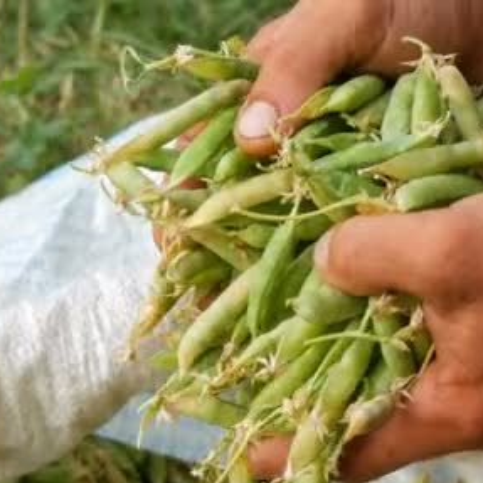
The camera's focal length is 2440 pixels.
Where along the depth axis is the freshly harvested pea at (182, 118), counting from the camera?
a. 44.4 centimeters b. 417.6 centimeters c. 197.9 centimeters d. 93.8 centimeters
d
Give the depth of pixel (265, 214) relative to the camera.
a. 193.0 centimeters b. 89.4 centimeters
b
Is it pixel (150, 473) or pixel (165, 194) that's farther from the camera?
a. pixel (165, 194) b. pixel (150, 473)
b
What's the as-the-crow-flies distance from the freshly harvested pea at (182, 118) to pixel (265, 214)?
a. 3.8 centimeters b. 6.6 centimeters c. 19.5 centimeters d. 11.3 centimeters
b
Find the depth of pixel (273, 458).
a. 126.7 centimeters b. 44.9 centimeters c. 63.5 centimeters d. 89.7 centimeters
d
Between pixel (150, 473) and pixel (165, 194), how far is it?
a. 73.4 centimeters b. 119.4 centimeters c. 45.2 centimeters d. 27.8 centimeters
d
